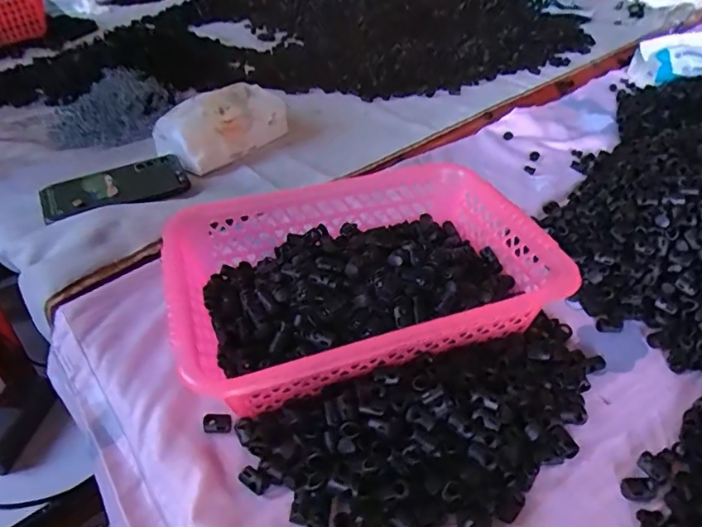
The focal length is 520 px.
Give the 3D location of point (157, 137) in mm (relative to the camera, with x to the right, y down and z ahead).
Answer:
(-243, -158, 653)

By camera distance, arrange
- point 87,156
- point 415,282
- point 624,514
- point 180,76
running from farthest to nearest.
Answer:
1. point 180,76
2. point 87,156
3. point 415,282
4. point 624,514

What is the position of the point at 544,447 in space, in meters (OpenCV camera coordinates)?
(0.133, 0.126, 0.356)

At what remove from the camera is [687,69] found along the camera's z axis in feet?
2.872

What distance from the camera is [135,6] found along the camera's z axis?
1.209 metres

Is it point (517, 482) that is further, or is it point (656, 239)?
point (656, 239)

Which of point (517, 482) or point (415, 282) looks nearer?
point (517, 482)

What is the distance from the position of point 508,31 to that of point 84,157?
0.814 metres

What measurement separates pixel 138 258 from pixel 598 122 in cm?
69.9

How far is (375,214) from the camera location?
0.529 m

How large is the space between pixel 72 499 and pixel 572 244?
68.2 cm

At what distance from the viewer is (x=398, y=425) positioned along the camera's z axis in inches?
14.02

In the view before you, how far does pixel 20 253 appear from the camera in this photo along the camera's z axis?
1.729ft

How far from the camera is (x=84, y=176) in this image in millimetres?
615

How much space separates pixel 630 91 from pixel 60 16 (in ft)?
3.516

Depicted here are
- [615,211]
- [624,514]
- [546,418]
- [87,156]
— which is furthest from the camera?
[87,156]

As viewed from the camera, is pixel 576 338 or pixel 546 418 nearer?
pixel 546 418

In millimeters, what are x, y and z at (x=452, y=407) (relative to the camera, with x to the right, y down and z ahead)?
(71, 100, 362)

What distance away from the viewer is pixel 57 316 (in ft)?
1.531

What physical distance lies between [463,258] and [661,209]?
20.8 centimetres

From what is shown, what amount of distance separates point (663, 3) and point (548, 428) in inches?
56.64

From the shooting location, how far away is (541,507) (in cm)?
33.3

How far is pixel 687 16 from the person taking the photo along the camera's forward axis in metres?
1.254
